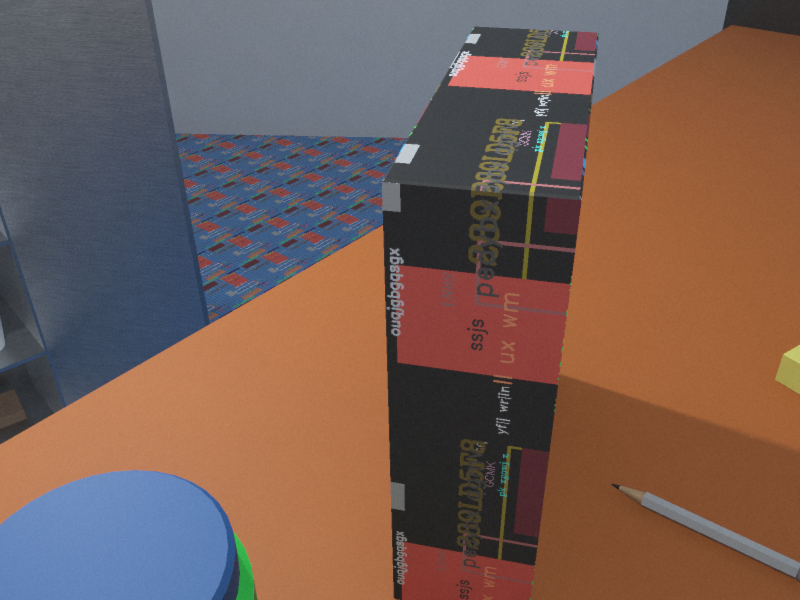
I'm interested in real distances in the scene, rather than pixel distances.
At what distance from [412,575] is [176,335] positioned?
0.892 m

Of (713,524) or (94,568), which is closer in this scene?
(94,568)

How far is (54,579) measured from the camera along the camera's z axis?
23.1cm

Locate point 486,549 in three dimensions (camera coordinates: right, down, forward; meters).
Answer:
(0.036, 0.103, 0.326)

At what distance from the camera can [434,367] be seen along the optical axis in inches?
11.00

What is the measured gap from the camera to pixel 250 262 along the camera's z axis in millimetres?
2280

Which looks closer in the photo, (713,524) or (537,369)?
(537,369)

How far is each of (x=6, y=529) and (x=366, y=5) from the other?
2.769 metres

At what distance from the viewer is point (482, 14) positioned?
276.6 centimetres

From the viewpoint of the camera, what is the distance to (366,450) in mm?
439

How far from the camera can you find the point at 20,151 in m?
1.053

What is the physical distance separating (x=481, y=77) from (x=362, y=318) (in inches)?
9.95

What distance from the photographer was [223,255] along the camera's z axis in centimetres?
231.6

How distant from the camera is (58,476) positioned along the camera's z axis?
1.398ft

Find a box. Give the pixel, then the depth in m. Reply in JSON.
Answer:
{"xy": [482, 308], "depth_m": 0.261}

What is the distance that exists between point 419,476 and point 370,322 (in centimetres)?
23.8

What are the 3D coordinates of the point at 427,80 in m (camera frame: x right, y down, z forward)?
(0.102, -0.812, 2.913)

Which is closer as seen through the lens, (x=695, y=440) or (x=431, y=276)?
(x=431, y=276)
